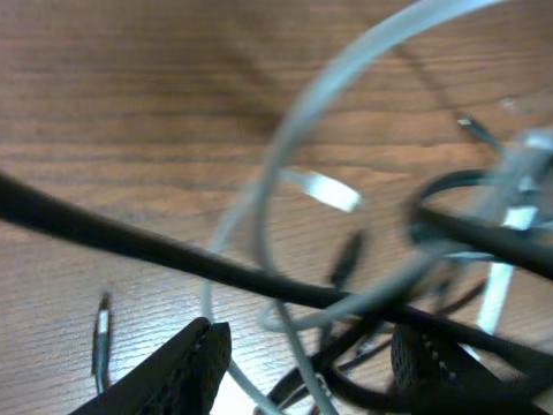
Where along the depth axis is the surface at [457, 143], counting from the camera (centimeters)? approximately 28.5 centimeters
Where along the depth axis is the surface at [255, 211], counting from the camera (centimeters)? approximately 24.6 centimeters
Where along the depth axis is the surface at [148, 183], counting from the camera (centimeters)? approximately 23.1 centimeters
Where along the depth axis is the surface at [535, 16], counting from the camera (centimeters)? approximately 30.9 centimeters
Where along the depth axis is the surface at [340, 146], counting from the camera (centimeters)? approximately 26.1 centimeters
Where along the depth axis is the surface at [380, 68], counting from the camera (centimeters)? approximately 27.0 centimeters
